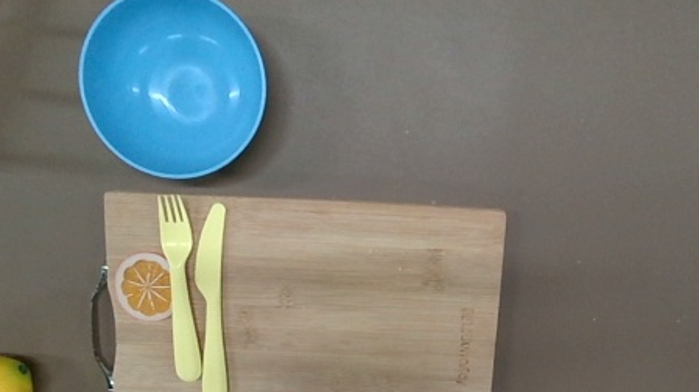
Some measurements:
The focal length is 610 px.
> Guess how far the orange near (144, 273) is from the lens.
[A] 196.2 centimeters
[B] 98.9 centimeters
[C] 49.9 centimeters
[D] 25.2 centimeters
C
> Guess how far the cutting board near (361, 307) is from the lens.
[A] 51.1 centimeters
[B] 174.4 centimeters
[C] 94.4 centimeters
A
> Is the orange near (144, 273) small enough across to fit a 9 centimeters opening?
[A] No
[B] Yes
B
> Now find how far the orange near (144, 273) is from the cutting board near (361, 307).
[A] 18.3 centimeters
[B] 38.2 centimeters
A
